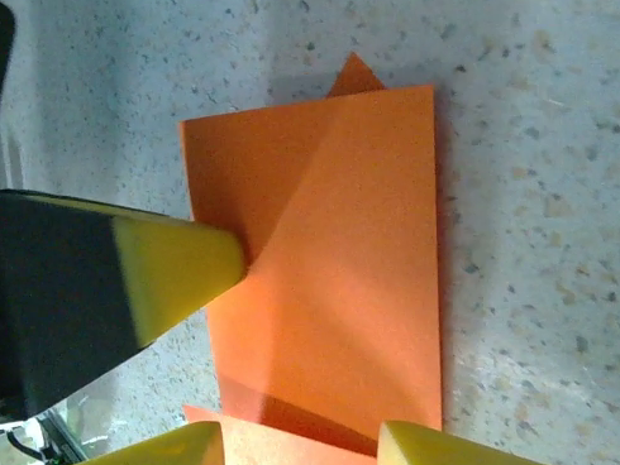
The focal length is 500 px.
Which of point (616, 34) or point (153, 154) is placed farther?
point (153, 154)

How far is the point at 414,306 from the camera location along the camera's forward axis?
0.122 m

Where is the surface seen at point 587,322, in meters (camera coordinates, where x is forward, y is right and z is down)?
(0.095, 0.053, 0.017)

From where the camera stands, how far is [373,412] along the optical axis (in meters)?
0.137

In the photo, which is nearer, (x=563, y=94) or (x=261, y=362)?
(x=563, y=94)

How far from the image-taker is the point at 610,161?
0.288ft

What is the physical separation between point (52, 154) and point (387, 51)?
0.289m

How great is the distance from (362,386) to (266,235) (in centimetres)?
5.2

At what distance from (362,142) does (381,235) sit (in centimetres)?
2.3

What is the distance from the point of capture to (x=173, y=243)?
0.132 metres

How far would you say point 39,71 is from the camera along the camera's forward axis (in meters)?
0.322

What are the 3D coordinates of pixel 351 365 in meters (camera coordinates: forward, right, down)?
(0.139, 0.012, 0.038)

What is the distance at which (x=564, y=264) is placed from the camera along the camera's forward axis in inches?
3.79

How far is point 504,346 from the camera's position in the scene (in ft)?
0.355

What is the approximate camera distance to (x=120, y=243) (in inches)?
4.85

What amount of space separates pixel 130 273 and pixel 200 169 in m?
0.050

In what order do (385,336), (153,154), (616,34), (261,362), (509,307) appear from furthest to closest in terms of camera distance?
(153,154)
(261,362)
(385,336)
(509,307)
(616,34)

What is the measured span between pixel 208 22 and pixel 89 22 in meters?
0.112

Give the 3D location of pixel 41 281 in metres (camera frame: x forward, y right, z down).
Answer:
(0.122, -0.068, 0.012)

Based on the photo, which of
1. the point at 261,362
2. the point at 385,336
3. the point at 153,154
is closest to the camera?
the point at 385,336

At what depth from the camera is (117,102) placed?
0.238 meters

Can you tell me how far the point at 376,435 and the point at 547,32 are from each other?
0.352 feet
